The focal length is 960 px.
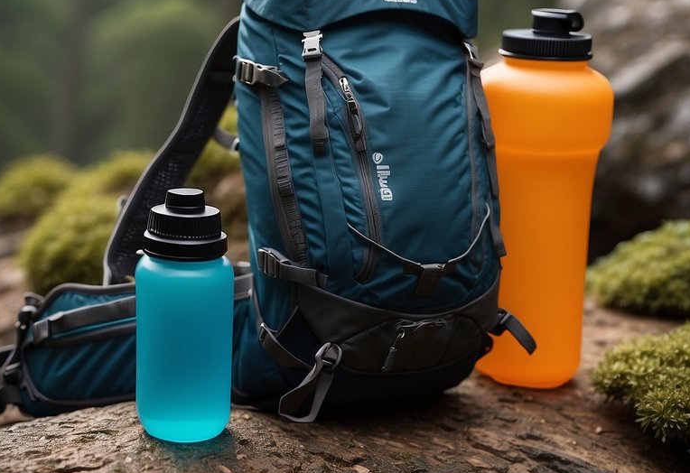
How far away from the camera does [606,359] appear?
313cm

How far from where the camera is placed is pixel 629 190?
5.34 metres

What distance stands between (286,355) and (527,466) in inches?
30.3

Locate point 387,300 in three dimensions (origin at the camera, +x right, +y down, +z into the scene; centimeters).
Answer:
(11, 17, 256)

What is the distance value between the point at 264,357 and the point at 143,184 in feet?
2.61

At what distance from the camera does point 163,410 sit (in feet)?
7.86

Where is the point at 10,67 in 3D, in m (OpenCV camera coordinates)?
(-6.53, -3.31, 18.76)

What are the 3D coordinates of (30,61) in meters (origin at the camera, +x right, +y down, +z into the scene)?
(-6.41, -3.56, 19.56)

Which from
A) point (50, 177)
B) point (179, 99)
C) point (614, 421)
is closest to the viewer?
point (614, 421)

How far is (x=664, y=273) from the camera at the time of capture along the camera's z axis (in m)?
3.91

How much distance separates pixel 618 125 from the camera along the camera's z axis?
217 inches

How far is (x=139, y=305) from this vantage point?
2395 millimetres

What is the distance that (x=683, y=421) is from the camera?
2819 mm

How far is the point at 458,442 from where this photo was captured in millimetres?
2799

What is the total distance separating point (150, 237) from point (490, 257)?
1.00 m

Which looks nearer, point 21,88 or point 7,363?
point 7,363

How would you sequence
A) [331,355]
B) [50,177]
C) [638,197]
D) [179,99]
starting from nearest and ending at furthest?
[331,355], [638,197], [50,177], [179,99]

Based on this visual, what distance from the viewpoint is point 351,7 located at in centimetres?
261

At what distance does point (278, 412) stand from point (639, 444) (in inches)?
44.6

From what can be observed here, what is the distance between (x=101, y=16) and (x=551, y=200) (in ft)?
64.1

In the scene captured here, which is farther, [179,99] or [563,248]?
[179,99]

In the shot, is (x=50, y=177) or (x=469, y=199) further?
(x=50, y=177)

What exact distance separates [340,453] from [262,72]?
103 centimetres
